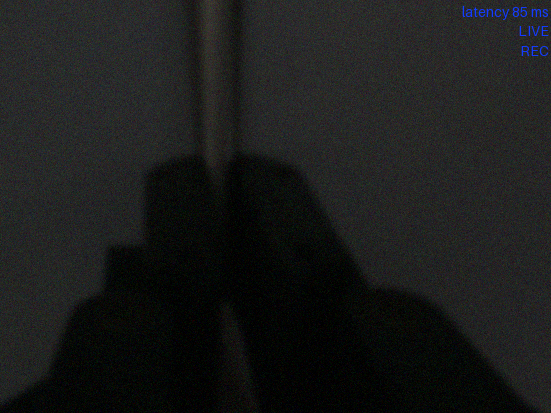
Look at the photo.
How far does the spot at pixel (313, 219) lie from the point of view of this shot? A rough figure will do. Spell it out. eight centimetres
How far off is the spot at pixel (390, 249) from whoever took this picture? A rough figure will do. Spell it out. twelve centimetres
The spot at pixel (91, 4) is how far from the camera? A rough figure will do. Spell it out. ten centimetres
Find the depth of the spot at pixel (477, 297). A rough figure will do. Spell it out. twelve centimetres
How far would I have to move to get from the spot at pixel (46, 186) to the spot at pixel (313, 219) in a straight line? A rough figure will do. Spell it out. five centimetres
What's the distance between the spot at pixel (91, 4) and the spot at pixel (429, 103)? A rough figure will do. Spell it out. six centimetres
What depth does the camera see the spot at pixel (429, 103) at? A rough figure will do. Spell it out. twelve centimetres
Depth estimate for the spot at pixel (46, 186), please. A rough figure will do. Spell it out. eleven centimetres
